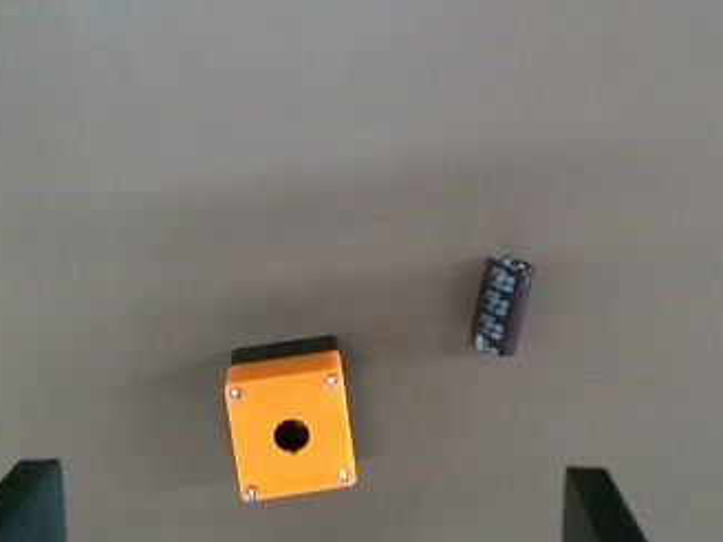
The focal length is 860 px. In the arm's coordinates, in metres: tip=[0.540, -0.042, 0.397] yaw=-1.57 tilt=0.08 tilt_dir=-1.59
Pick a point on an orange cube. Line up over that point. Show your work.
Orange cube: pixel (287, 421)
Spot straight below the gripper: (305, 197)
Error right in the image ≈ -0.014 m
Error up in the image ≈ -0.134 m
Image right, in the arm's axes = (cos(yaw), sin(yaw)) = (cos(-1.57), sin(-1.57)) = (0.001, -1.000)
Image up, in the arm's axes = (-sin(yaw), cos(yaw)) = (1.000, 0.001)
Move = error right × image right + error up × image up = -0.014 × (0.001, -1.000) + (-0.134) × (1.000, 0.001) = (-0.134, 0.014) m
New position = tip + move = (0.540, -0.042) + (-0.134, 0.014) = (0.406, -0.028) m
Length of the move = √((-0.134)² + 0.014²) = 0.135 m
Lined up already (within 0.02 m)? 0.135 ≥ 0.02, so no
